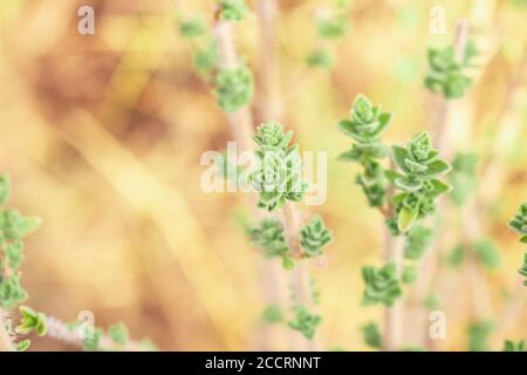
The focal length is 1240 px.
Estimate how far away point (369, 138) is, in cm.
30.3
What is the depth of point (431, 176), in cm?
29.5
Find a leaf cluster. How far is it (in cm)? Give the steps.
Position in the image: (276, 168)
Edges: (272, 122), (280, 206)
Apparent size = sqrt((280 - 272)^2 + (206 - 122)^2) = 84 px
Real size: about 1.9 cm
Distance = focal length * real size / apparent size = 1240 * 1.9 / 84 = 28.0 cm
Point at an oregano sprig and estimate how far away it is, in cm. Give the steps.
Position in the image: (368, 147)
Edges: (361, 95), (375, 205)
Apparent size = sqrt((375 - 361)^2 + (205 - 95)^2) = 111 px
Real size: about 2.7 cm
Distance = focal length * real size / apparent size = 1240 * 2.7 / 111 = 30.2 cm
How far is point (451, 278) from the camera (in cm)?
45.2
